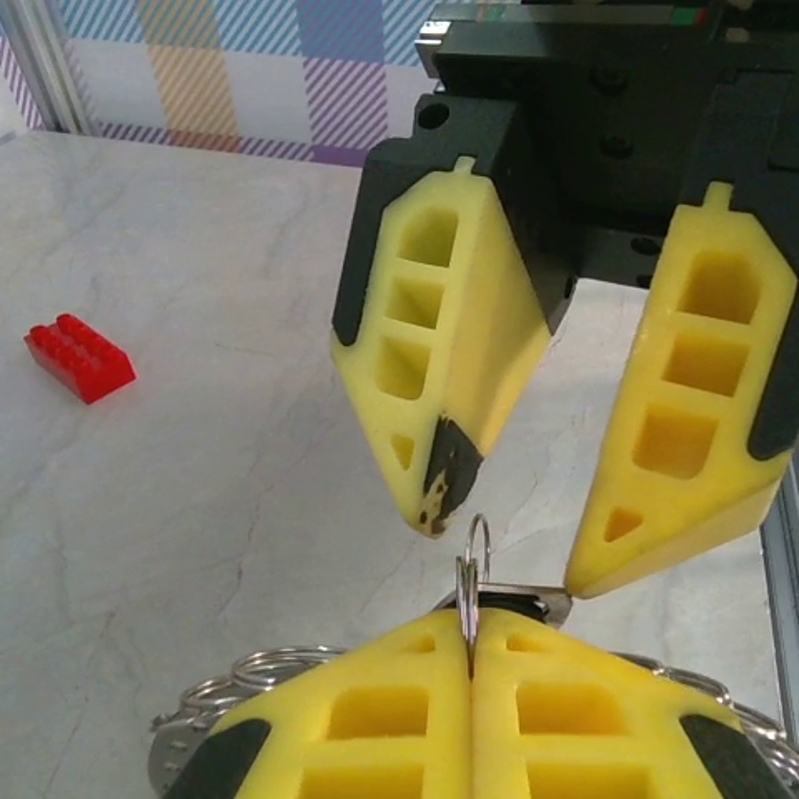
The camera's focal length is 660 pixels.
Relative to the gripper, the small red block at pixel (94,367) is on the left.
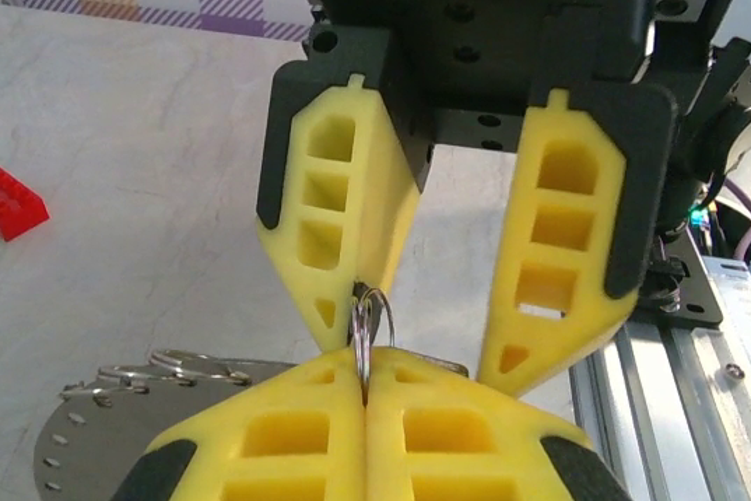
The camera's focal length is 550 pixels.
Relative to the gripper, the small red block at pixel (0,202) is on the left.
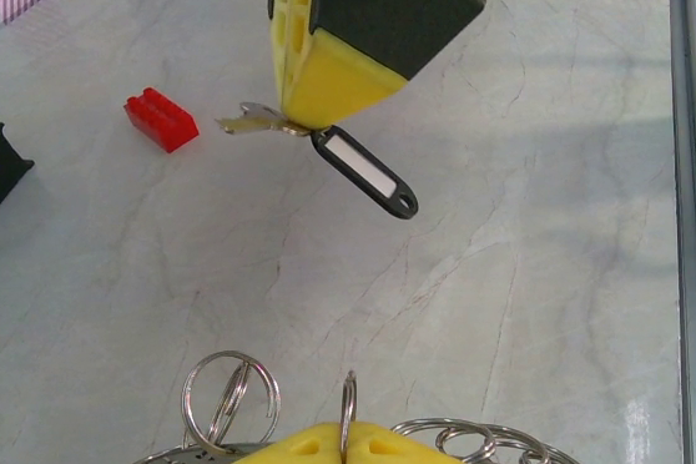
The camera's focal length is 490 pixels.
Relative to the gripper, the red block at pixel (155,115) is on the left.
